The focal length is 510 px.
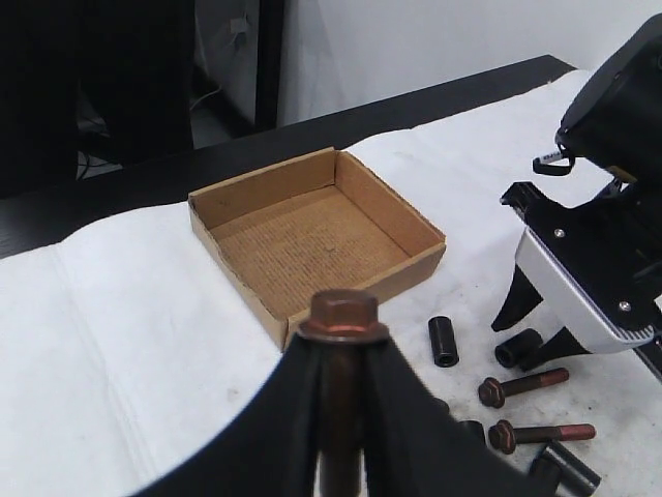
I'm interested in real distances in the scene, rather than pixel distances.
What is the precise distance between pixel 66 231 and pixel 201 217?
109mm

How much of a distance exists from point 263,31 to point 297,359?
1549 millimetres

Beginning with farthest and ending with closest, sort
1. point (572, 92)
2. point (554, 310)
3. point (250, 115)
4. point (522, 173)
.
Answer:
1. point (250, 115)
2. point (572, 92)
3. point (522, 173)
4. point (554, 310)

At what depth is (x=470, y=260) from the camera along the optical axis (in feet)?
1.51

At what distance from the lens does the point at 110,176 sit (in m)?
0.48

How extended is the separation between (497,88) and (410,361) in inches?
19.56

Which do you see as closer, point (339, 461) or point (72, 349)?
point (339, 461)

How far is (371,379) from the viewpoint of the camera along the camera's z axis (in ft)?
0.32

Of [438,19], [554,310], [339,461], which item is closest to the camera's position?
[339,461]

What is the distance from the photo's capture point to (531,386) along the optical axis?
358mm

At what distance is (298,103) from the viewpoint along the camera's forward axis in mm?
1570

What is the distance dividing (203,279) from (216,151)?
0.582 ft

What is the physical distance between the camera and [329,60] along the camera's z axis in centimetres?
135.0

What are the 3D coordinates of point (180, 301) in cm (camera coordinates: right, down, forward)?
(-11.4, 5.7, 38.5)

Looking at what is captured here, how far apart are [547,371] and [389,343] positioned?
1.021 ft

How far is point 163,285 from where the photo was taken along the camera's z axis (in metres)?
0.40

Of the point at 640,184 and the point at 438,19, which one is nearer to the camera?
the point at 640,184

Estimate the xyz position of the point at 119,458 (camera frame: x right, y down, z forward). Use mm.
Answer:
(-123, 134, 299)

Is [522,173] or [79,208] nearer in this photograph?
[79,208]

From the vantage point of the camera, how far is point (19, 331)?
351 mm

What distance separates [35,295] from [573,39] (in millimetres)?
783

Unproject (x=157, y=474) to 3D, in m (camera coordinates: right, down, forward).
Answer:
(-0.099, 0.142, 0.294)

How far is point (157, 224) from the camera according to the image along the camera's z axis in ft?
1.44
